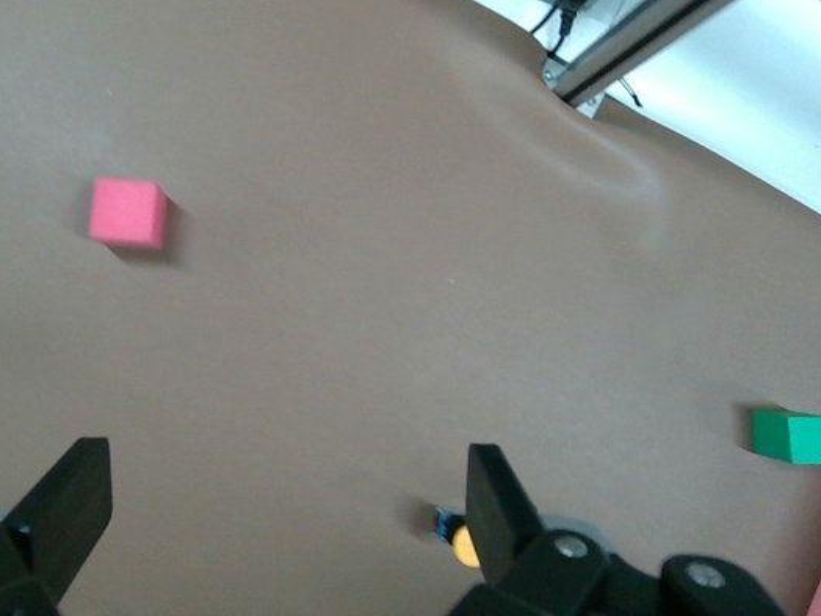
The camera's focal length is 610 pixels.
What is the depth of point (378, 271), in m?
0.668
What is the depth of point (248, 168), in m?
0.668
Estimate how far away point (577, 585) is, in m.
0.094
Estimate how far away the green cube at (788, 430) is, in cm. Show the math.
Actual span ≈ 5.2 cm
Edges: (788, 413), (788, 461)
Apparent span = 461 - 413 = 48 px
Depth = focal length * actual span / apparent span = 610 * 5.2 / 48 = 66.1 cm
